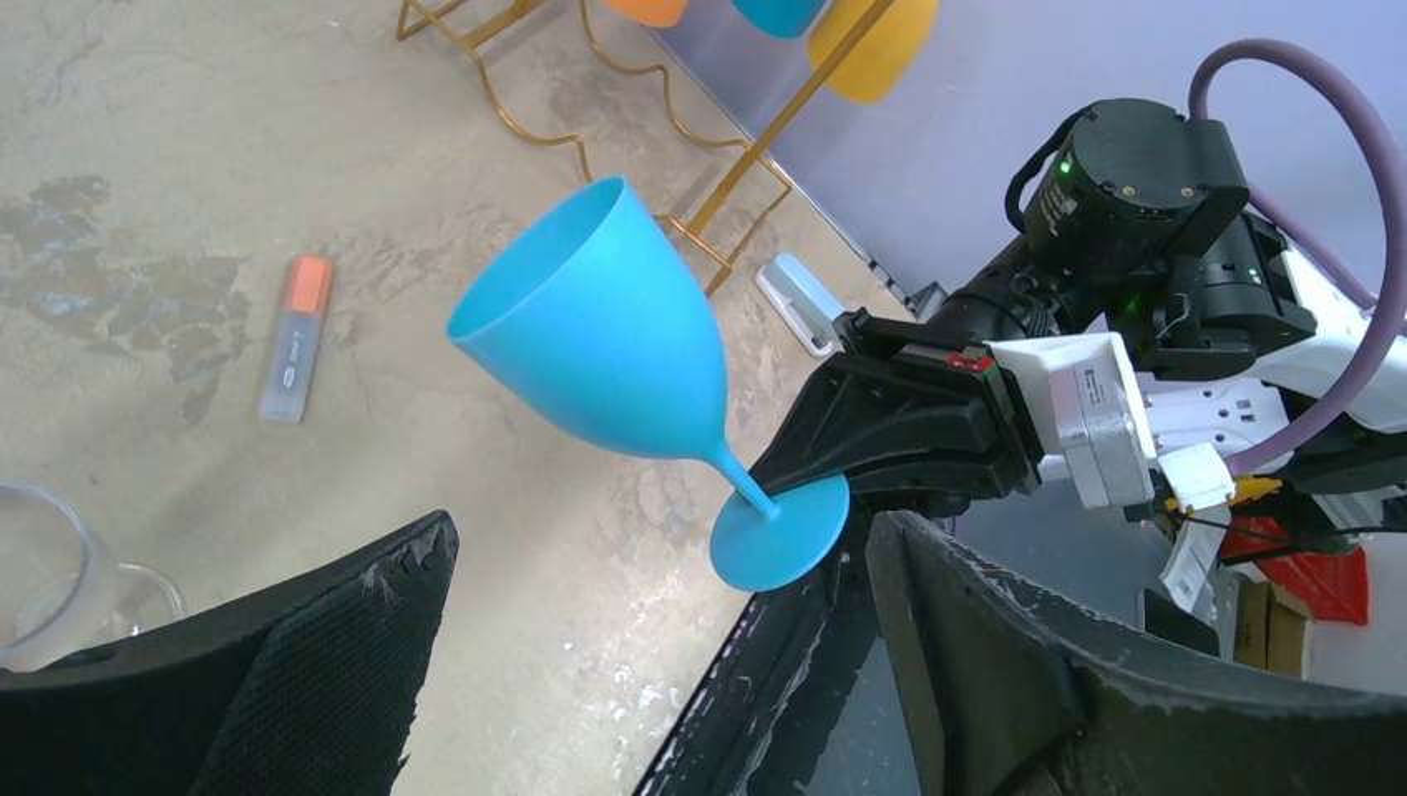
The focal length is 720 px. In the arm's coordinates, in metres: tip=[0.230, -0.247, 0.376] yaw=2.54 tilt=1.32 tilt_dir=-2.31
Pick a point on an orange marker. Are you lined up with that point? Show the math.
Orange marker: at (309, 281)
Where the gripper would land if lowered vertically: (409, 674)
Error right in the image ≈ -0.109 m
Error up in the image ≈ 0.237 m
Image right, in the arm's axes = (cos(yaw), sin(yaw)) = (cos(2.54), sin(2.54)) = (-0.824, 0.566)
Image up, in the arm's axes = (-sin(yaw), cos(yaw)) = (-0.566, -0.824)
Move = error right × image right + error up × image up = -0.109 × (-0.824, 0.566) + 0.237 × (-0.566, -0.824) = (-0.044, -0.257) m
Goal = tip + move = (0.230, -0.247) + (-0.044, -0.257) = (0.186, -0.504) m
Length of the move = √((-0.044)² + (-0.257)²) = 0.261 m
Lined up (within 0.02 m)? 0.261 ≥ 0.02, so no
